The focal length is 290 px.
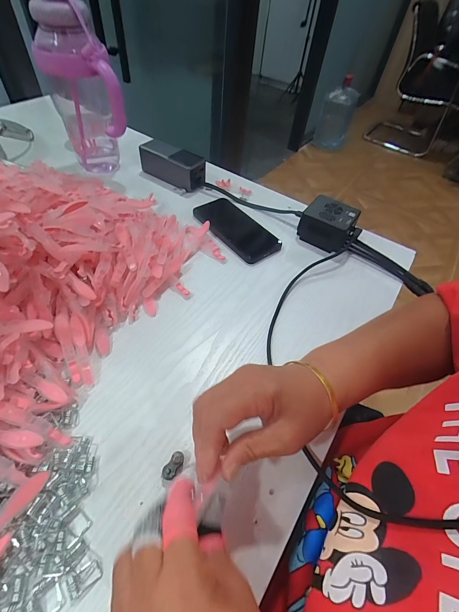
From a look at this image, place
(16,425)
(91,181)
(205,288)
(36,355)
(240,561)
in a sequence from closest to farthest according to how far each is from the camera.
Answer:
(240,561), (16,425), (36,355), (205,288), (91,181)

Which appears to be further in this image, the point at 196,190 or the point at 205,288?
the point at 196,190

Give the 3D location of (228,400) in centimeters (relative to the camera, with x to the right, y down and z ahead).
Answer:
(0.0, 6.4, 20.0)

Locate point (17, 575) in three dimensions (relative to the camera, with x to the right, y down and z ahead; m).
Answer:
(-0.155, 0.197, 0.215)

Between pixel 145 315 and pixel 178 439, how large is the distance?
159 millimetres

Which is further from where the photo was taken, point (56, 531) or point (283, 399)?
point (56, 531)

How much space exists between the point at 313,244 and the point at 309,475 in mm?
349

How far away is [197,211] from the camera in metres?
0.51

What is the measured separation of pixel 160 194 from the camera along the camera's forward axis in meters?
0.55

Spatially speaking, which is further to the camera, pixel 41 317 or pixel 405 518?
pixel 41 317

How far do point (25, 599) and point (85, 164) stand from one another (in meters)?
0.63

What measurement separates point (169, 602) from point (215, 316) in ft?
0.89

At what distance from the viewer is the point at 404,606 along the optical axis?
168 mm

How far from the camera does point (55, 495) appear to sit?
0.24 metres

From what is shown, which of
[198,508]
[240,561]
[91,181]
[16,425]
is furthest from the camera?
[91,181]

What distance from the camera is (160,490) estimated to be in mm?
260

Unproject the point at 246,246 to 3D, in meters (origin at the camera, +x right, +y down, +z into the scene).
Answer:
(0.027, -0.095, 0.464)

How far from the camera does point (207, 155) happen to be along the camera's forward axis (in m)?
2.24

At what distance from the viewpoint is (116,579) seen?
0.17 metres

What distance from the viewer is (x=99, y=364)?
1.076ft

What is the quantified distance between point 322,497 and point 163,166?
0.57 meters

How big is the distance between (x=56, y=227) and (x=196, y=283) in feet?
0.60

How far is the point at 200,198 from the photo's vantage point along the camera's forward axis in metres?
0.56
